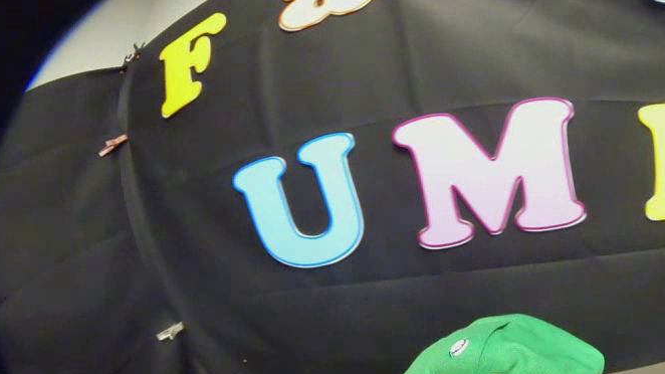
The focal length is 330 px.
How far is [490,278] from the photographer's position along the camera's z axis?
1.985 feet

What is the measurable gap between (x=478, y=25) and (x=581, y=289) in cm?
69.4

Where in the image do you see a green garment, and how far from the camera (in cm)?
[531, 369], 9.9 cm

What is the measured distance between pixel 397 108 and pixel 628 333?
32.47 inches

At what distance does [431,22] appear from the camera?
592mm

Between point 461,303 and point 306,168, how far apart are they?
487 millimetres

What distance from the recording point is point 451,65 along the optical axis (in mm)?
588

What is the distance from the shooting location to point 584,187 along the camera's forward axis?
0.504 m

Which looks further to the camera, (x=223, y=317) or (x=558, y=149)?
(x=223, y=317)

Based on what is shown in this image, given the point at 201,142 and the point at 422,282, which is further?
the point at 201,142

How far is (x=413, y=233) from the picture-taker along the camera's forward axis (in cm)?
66.1

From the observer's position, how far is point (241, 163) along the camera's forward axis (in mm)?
808

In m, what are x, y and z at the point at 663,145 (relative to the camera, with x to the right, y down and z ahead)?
(0.624, -0.155, 0.412)

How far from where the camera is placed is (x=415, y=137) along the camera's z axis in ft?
2.079

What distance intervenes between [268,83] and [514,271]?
749mm

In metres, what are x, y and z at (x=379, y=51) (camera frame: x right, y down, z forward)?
(0.066, -0.328, 0.643)

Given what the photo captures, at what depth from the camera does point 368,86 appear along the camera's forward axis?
2.165ft

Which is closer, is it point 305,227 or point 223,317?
point 305,227
